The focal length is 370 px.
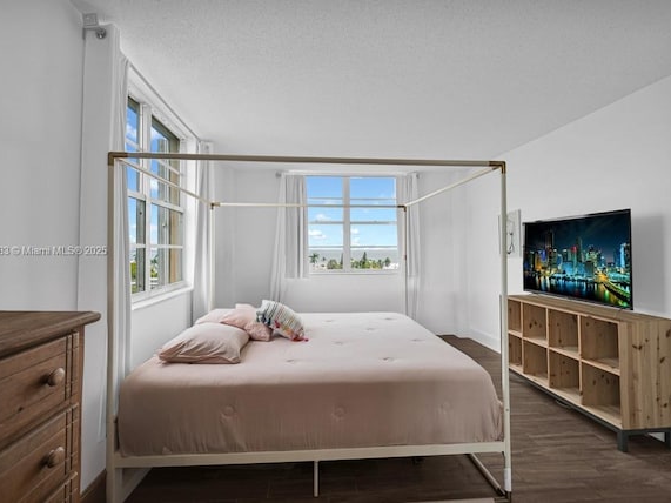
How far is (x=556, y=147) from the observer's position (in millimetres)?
3681

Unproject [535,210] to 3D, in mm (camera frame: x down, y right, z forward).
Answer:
(-434, 2137, 3999)

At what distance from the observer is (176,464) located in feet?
6.17

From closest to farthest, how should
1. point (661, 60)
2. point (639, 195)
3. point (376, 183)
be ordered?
point (661, 60)
point (639, 195)
point (376, 183)

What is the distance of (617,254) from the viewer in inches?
109

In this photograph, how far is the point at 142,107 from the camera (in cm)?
281

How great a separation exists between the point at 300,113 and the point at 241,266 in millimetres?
2690

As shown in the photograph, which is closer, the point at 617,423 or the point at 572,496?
the point at 572,496

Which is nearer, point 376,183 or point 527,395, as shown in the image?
point 527,395

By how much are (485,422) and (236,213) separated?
13.6 feet

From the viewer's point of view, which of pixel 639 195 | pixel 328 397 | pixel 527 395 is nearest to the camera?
pixel 328 397

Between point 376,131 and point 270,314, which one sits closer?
point 270,314

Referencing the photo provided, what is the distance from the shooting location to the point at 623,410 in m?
2.52

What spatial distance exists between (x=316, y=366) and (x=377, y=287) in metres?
3.40

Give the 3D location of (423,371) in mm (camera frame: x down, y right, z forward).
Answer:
(667, 487, 2060)

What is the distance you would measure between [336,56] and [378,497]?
2544mm

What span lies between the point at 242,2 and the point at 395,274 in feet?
14.0

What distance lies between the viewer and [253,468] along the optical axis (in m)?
2.28

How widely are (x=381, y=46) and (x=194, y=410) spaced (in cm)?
226

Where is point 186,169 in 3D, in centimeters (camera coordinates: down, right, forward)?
(-81, -148, 366)

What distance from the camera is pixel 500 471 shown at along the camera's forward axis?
2265mm

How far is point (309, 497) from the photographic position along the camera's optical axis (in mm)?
2000

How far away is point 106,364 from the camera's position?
1.93 metres
